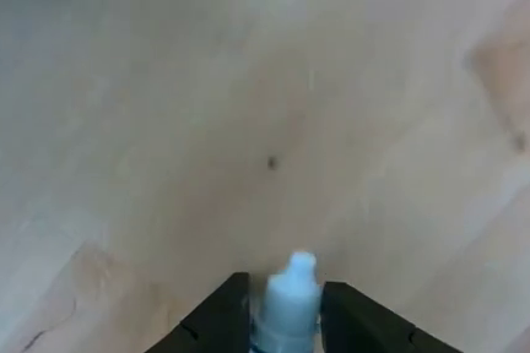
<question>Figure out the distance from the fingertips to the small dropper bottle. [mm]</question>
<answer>11 mm.</answer>
